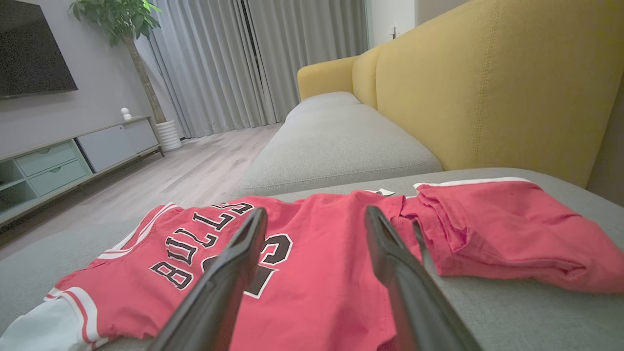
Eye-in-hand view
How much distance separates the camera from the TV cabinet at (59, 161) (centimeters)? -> ~172 cm.
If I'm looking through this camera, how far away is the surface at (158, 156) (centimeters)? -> ~296 cm.
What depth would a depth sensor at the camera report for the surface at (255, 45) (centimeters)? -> ~326 cm.
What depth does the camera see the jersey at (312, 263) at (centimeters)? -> ~24 cm.
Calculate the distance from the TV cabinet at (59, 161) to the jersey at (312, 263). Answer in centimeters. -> ~244 cm.
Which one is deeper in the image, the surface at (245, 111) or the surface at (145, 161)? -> The surface at (245, 111).
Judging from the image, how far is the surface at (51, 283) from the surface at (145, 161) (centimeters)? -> ~305 cm.
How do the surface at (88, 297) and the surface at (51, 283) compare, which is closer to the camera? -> The surface at (88, 297).
